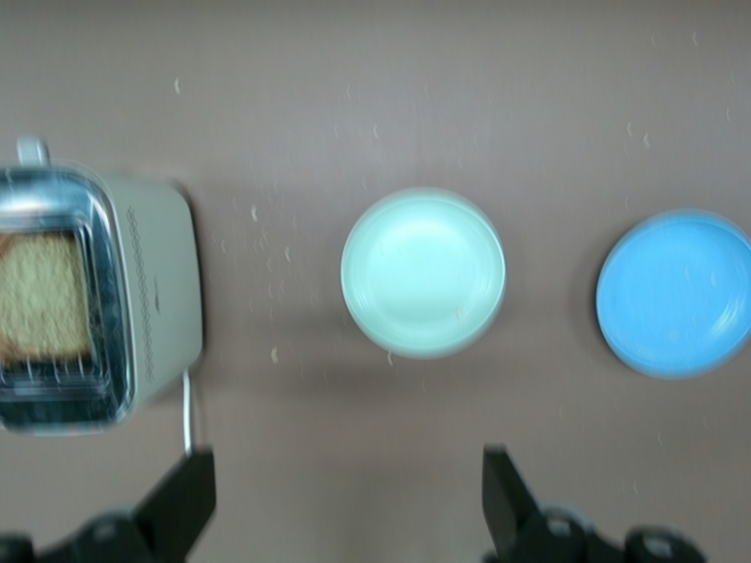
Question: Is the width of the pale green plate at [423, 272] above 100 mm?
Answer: yes

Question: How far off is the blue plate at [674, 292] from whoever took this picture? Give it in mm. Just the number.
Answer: 563

